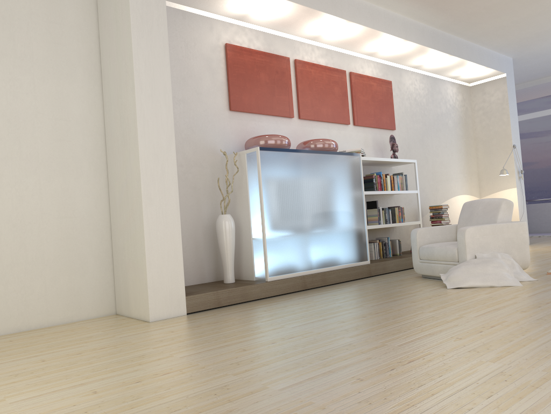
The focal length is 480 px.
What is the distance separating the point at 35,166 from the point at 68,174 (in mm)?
280

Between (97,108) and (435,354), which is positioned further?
(97,108)

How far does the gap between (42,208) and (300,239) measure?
2.58 meters

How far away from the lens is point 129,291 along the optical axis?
14.1ft

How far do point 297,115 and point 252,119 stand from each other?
79cm

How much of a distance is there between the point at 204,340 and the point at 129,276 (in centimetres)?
140

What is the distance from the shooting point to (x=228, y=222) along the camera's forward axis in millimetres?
4981

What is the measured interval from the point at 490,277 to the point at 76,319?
388cm

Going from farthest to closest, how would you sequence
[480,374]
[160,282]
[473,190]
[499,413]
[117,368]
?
[473,190]
[160,282]
[117,368]
[480,374]
[499,413]

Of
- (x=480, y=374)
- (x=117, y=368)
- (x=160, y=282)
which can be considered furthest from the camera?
(x=160, y=282)

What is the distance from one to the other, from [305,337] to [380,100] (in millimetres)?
5244

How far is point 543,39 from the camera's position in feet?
27.0

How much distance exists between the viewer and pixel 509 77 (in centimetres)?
901

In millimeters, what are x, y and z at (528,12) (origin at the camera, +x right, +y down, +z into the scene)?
(3736, -2869, 7056)

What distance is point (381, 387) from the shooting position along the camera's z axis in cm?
208

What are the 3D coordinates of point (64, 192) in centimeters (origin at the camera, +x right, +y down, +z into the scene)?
(-192, -13, 434)

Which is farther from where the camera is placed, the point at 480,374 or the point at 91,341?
the point at 91,341

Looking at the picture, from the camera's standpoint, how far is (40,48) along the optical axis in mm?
4300

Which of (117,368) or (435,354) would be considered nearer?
(435,354)

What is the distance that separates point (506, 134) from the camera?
8959mm

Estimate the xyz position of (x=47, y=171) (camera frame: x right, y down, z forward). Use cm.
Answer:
(-204, -32, 426)

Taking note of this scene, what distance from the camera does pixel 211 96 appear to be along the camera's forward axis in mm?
5445

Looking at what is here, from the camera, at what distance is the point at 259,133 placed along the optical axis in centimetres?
587
